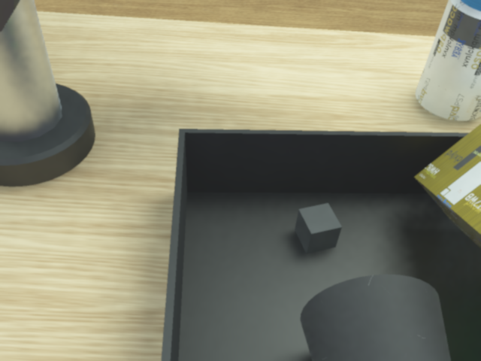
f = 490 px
In the real scene, the spot at pixel (346, 330) and the block seen at (317, 228) are separated by 12.6 cm, point to point.
Relative to the camera, the spot at pixel (170, 76) sits at a depth of 59.4 cm.
Relative to the camera, the block seen at (317, 228) sits at a depth of 40.0 cm.
